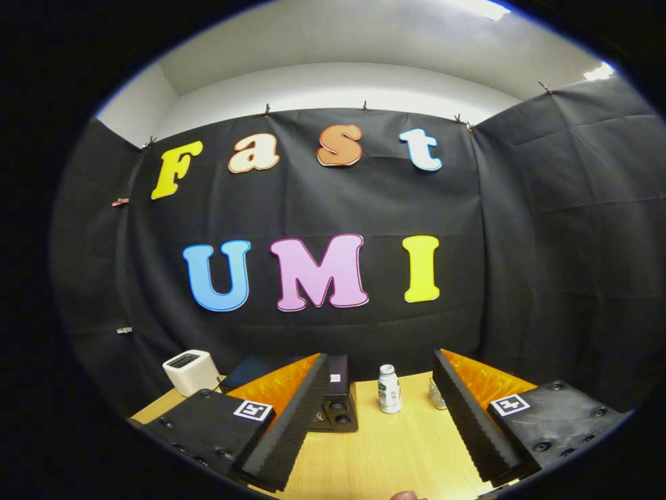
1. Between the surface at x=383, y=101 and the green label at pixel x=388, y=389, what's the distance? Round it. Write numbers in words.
one hundred sixty-five centimetres
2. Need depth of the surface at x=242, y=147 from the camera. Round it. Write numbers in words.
one hundred one centimetres
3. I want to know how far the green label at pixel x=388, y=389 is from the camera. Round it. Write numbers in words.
forty-nine centimetres
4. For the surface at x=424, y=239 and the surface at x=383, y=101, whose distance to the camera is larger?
the surface at x=383, y=101
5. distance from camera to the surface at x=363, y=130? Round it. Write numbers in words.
one hundred four centimetres
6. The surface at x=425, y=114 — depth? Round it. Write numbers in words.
one hundred eight centimetres
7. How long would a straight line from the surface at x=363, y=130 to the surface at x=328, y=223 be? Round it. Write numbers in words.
sixty-one centimetres
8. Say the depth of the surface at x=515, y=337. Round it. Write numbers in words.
seventy-two centimetres
